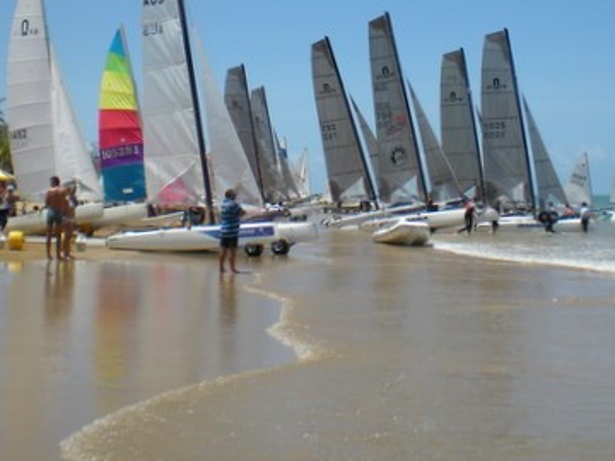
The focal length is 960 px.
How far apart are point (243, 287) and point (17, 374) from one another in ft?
24.6

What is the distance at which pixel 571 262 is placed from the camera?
23546mm

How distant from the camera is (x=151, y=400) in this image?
20.4ft

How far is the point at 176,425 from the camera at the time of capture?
558cm

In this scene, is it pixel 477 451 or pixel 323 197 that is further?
pixel 323 197

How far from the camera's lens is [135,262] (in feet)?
62.6

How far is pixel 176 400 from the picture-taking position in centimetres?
624

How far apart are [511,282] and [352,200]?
23.0m

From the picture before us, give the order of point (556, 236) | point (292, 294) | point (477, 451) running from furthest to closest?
1. point (556, 236)
2. point (292, 294)
3. point (477, 451)

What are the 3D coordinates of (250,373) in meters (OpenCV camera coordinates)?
(-0.43, 1.07, 7.29)

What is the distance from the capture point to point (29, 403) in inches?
239

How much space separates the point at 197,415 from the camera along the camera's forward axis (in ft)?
19.2

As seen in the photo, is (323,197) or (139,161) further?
(323,197)

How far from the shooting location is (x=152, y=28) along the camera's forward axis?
74.7 feet

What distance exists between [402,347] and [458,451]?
364 cm

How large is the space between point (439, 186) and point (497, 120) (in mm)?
4368

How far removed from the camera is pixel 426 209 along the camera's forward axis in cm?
3889

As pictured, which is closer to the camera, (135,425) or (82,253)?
(135,425)

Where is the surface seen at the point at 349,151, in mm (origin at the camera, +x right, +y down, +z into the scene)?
(1717, -3251, 39074)

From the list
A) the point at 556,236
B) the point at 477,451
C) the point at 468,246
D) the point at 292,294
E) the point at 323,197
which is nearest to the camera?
the point at 477,451

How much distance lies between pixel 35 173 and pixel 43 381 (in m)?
21.1

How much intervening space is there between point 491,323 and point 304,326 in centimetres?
218

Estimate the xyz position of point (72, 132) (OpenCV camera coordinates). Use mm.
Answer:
(-6671, -2806, 27679)
